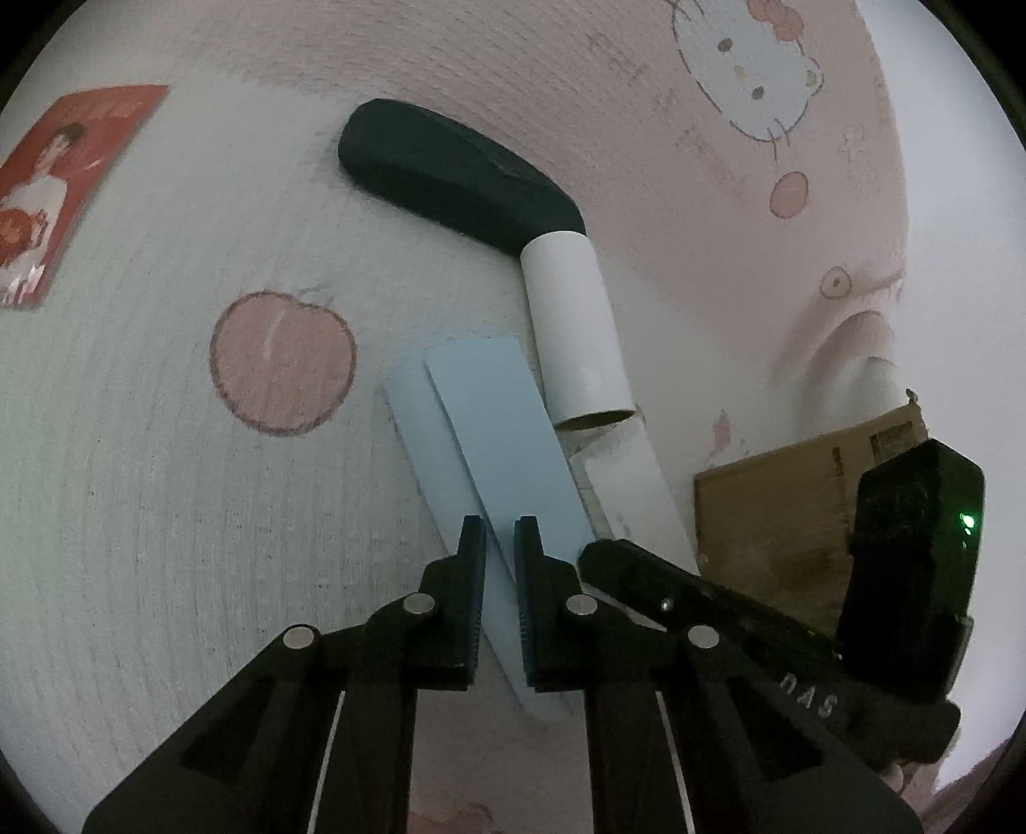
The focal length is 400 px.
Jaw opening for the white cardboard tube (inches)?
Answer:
1.6
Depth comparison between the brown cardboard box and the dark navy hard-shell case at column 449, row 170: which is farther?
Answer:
brown cardboard box
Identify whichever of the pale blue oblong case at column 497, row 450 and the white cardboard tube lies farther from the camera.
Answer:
white cardboard tube
